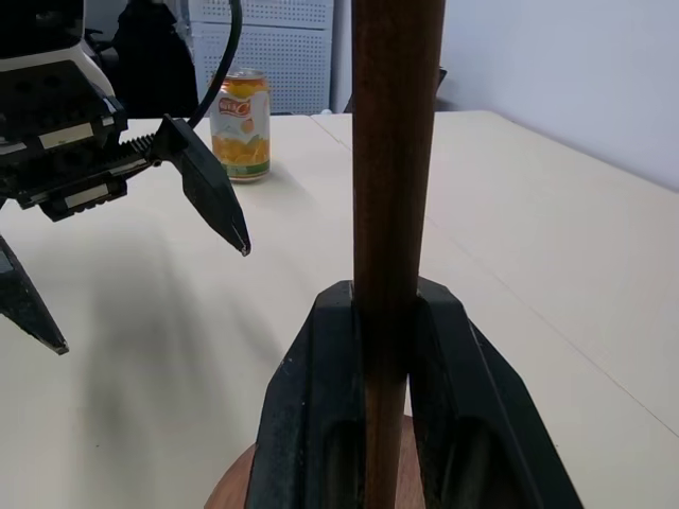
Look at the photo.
(1) Suppose the robot is aiming for the can at (241, 110) but is positioned above the wooden pole at (397, 32) by mistake. To fix this, should it move right or left?
Solution: Left
(2) Rotate the picture so its right edge becomes the top. Is the wooden pole at (397, 32) now above or below the can at (241, 110)?
Solution: Above
